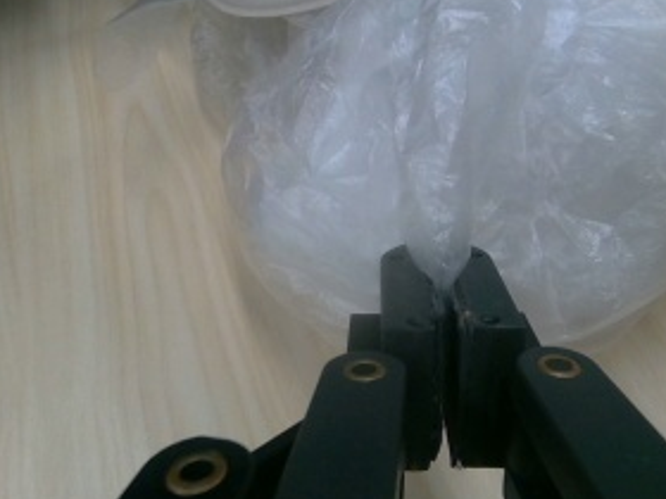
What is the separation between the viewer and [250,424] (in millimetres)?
143

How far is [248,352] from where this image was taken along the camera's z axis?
15.4 centimetres

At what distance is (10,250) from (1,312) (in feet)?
0.081

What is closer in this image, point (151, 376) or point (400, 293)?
point (400, 293)

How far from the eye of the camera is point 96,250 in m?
0.185

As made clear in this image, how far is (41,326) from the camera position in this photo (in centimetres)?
17.3

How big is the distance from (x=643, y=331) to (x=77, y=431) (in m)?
0.156

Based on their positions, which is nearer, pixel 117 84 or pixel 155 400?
pixel 155 400

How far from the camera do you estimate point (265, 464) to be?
0.064m

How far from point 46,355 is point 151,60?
0.443ft

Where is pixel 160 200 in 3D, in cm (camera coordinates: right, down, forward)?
(-6.1, -1.8, 19.2)

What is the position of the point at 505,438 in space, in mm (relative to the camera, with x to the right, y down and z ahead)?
(26, 29, 77)

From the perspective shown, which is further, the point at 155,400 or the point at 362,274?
the point at 155,400

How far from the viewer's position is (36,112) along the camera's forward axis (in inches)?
9.06

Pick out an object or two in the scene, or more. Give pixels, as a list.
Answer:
- plastic bag (519,129)

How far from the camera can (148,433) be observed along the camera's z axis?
14.8cm

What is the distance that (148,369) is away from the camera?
158 mm

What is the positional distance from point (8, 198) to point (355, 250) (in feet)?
0.501
